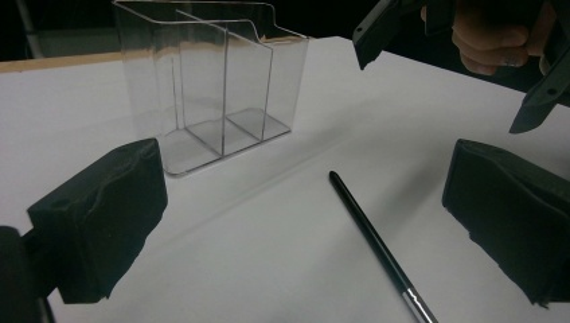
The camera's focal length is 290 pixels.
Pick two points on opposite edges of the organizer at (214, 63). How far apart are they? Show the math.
Physical size: about 12.9 cm
Edges: (130, 87), (298, 89)
Apparent size = sqrt((298 - 130)^2 + (89 - 87)^2) = 168 px
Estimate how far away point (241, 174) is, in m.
0.217
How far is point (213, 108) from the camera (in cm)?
19.7
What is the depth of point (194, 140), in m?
0.199
